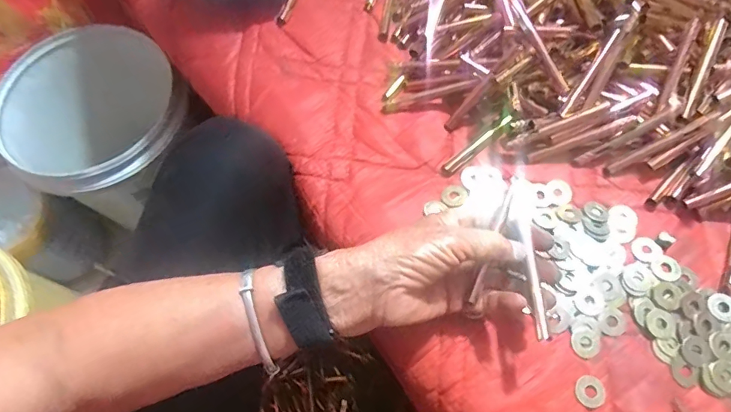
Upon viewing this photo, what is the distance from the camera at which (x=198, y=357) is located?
0.290 meters

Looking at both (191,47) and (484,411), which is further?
(191,47)

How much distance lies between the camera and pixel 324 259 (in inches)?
11.81

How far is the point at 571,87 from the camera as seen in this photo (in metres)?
0.403

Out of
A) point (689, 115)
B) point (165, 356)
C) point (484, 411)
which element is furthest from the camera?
point (689, 115)

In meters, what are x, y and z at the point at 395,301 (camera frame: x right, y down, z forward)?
(0.019, 0.061, 0.296)

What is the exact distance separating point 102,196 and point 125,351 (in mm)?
556

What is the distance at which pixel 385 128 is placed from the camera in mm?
425

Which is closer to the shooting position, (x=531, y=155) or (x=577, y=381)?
(x=577, y=381)

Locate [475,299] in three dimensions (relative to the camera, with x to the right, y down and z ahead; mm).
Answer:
(79, 67, 331)

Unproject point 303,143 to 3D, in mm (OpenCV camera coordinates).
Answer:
(-55, -56, 413)

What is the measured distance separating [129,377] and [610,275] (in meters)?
0.349

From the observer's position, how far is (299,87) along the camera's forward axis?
44.0cm

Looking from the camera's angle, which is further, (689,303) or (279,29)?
(279,29)

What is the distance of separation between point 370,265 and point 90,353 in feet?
0.569

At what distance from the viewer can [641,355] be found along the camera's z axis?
0.342 m

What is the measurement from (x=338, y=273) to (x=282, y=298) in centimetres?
3.8

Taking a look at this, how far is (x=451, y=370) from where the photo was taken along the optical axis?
0.342 m

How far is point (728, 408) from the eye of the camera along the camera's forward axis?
32.5 centimetres

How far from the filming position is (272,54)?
45.7 centimetres

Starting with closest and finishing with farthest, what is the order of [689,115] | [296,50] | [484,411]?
1. [484,411]
2. [689,115]
3. [296,50]

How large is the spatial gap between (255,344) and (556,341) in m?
0.219

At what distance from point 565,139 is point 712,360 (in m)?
0.198
